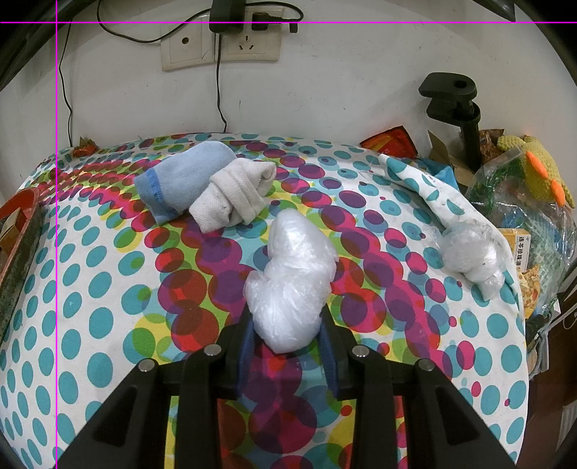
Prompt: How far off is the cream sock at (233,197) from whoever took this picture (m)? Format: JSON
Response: {"estimate_m": 0.149}

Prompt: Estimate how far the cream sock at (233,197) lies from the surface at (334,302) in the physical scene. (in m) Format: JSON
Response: {"estimate_m": 0.097}

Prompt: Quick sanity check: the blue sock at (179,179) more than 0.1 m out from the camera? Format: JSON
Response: {"estimate": true}

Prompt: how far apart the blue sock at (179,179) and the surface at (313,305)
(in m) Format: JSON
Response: {"estimate_m": 0.140}

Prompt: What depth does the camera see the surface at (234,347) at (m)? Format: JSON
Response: {"estimate_m": 0.077}

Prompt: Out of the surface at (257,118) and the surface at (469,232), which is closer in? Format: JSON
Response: {"estimate": "surface at (469,232)"}

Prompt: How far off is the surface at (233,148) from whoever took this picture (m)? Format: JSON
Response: {"estimate_m": 0.272}

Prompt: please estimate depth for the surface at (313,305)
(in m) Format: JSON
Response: {"estimate_m": 0.098}

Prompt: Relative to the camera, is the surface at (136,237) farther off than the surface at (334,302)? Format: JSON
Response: {"estimate": true}

